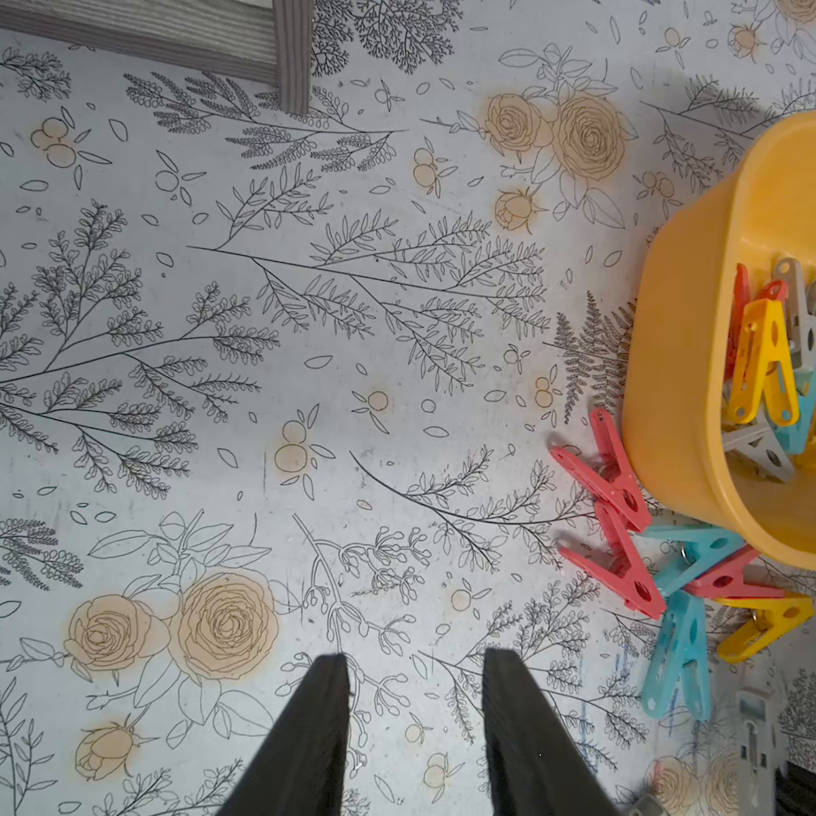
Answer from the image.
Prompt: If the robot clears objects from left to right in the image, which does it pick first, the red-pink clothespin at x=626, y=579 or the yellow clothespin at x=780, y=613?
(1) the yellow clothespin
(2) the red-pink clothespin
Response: 2

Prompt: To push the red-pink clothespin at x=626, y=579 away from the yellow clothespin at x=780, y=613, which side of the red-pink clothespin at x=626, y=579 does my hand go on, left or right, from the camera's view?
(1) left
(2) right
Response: 2

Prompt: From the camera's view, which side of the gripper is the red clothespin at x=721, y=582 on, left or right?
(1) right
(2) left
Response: 1

